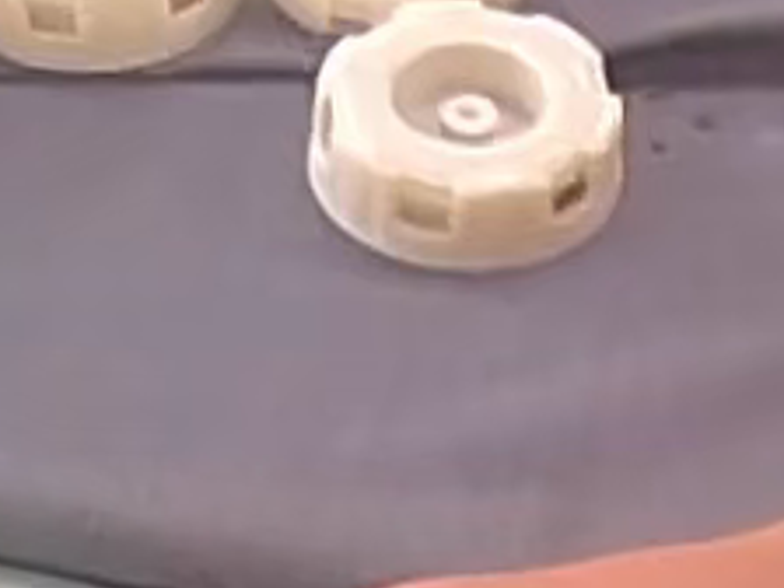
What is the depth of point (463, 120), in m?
0.426
